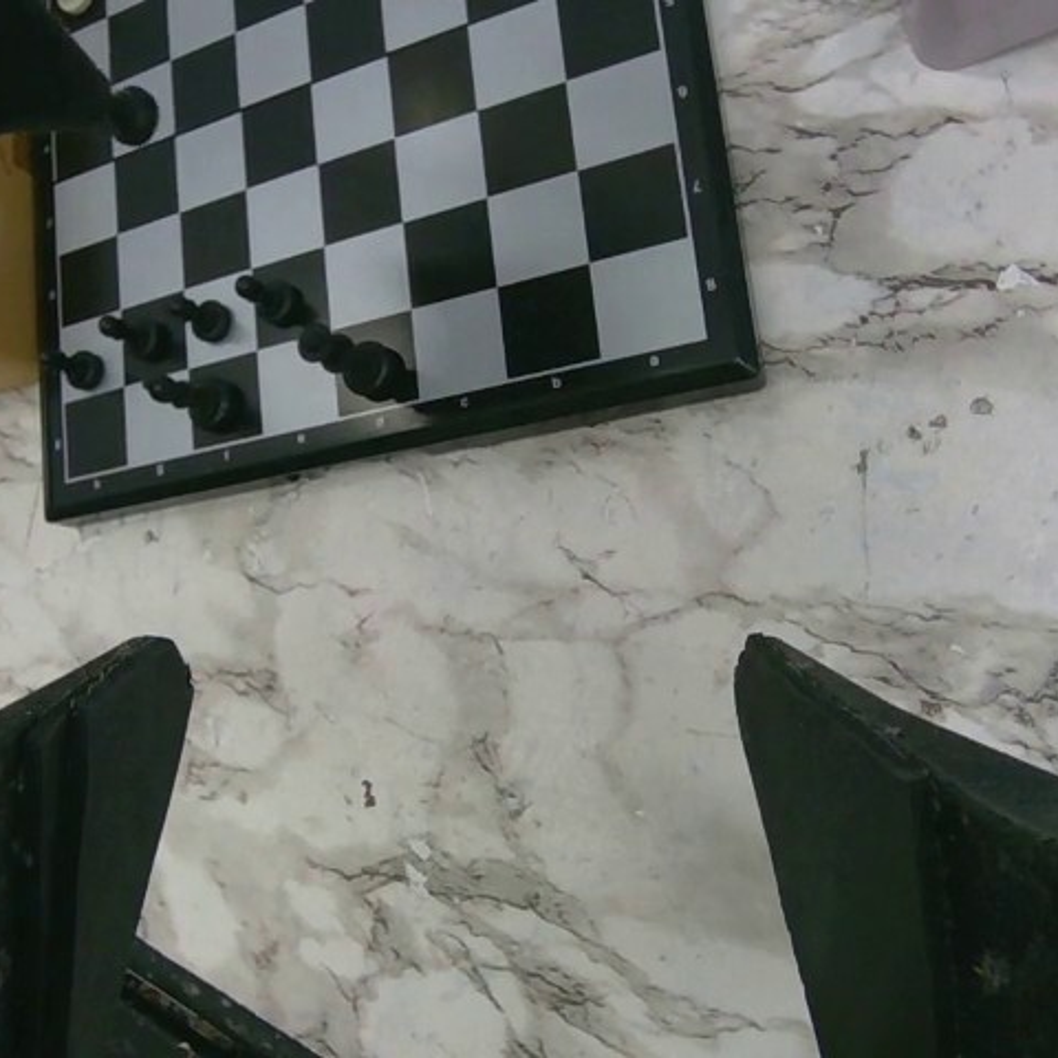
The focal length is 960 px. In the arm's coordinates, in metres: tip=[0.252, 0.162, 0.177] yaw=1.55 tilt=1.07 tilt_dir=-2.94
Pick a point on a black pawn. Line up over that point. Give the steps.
Black pawn: pixel (208, 318)
Going straight down, the gripper lands at: (678, 667)
Error right in the picture ~ -0.164 m
Error up in the picture ~ 0.131 m
Picture right, in the arm's axes = (cos(yaw), sin(yaw)) = (cos(1.55), sin(1.55)) = (0.021, 1.000)
Picture up, in the arm's axes = (-sin(yaw), cos(yaw)) = (-1.000, 0.021)
Move = error right * picture right + error up * picture up = -0.164 * (0.021, 1.000) + 0.131 * (-1.000, 0.021) = (-0.134, -0.161) m
Goal = tip + move = (0.252, 0.162) + (-0.134, -0.161) = (0.118, 0.001) m
Length of the move = sqrt((-0.134)**2 + (-0.161)**2) = 0.209 m
Already lined up (within 0.02 m)? 0.209 >= 0.02, so no
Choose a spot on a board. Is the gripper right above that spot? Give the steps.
Board: pixel (441, 159)
Going straight down, the gripper lands at: (678, 667)
Error right in the picture ~ -0.068 m
Error up in the picture ~ 0.173 m
Picture right, in the arm's axes = (cos(yaw), sin(yaw)) = (cos(1.55), sin(1.55)) = (0.021, 1.000)
Picture up, in the arm's axes = (-sin(yaw), cos(yaw)) = (-1.000, 0.021)
Move = error right * picture right + error up * picture up = -0.068 * (0.021, 1.000) + 0.173 * (-1.000, 0.021) = (-0.174, -0.064) m
Goal = tip + move = (0.252, 0.162) + (-0.174, -0.064) = (0.078, 0.098) m
Length of the move = sqrt((-0.174)**2 + (-0.064)**2) = 0.185 m
Lined up (within 0.02 m)? 0.185 >= 0.02, so no
